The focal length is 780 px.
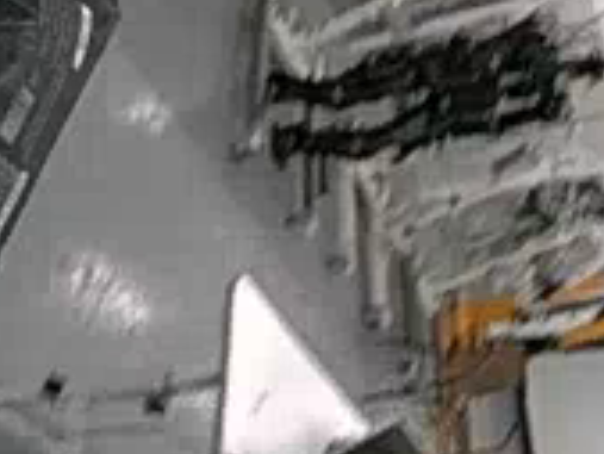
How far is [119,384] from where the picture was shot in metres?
2.10

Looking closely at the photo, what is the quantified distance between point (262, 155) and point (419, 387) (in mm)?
2414

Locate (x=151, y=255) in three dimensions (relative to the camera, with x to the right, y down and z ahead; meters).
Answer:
(-0.463, 0.089, 2.367)

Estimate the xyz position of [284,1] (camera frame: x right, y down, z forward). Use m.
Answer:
(-0.092, -1.110, 3.808)

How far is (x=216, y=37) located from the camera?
3107 mm

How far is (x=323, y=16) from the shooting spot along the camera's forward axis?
4.56 metres

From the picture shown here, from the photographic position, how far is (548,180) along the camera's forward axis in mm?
4200

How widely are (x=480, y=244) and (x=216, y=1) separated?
2.88 meters

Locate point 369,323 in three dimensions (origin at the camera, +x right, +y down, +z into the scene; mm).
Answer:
(344, 526, 4570)

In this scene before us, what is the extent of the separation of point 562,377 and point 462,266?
15.147 ft

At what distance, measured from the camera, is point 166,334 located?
237.7 centimetres

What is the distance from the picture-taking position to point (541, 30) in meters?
2.99

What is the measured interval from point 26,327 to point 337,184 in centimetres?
267.2

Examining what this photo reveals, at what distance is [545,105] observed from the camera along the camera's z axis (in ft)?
10.55

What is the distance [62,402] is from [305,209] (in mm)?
2419

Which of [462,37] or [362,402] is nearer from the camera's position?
[462,37]

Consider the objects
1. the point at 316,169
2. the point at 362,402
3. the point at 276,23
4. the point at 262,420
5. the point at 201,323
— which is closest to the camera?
the point at 262,420

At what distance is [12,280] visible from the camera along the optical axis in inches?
68.08

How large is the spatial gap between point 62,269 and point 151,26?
105.1cm

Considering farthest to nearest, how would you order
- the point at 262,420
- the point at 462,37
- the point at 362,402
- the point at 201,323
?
the point at 362,402 → the point at 462,37 → the point at 201,323 → the point at 262,420

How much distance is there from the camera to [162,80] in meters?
2.61

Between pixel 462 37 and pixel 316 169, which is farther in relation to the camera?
pixel 316 169
